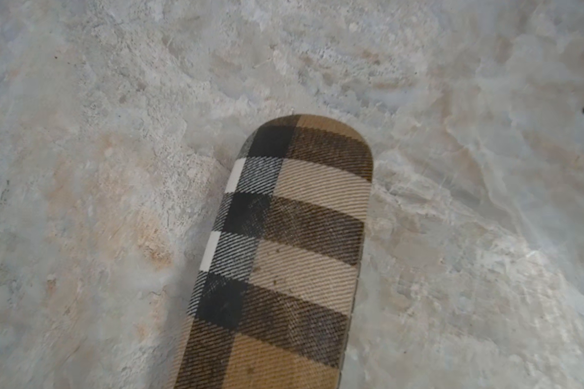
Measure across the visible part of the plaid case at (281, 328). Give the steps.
Physical span ≈ 5.9 cm
Opposite edges: (189, 308), (345, 343)
Span in pixels = √((345 - 189)² + (343 - 308)²) = 160 px
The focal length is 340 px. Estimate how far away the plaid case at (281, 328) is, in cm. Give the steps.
Depth = focal length × physical span / span in pixels = 340 × 5.9 / 160 = 12.5 cm
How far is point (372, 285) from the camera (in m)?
0.151
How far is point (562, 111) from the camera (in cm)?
15.6
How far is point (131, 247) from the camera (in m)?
0.181
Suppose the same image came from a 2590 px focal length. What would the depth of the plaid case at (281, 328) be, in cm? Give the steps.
Depth = focal length × physical span / span in pixels = 2590 × 5.9 / 160 = 95.5 cm
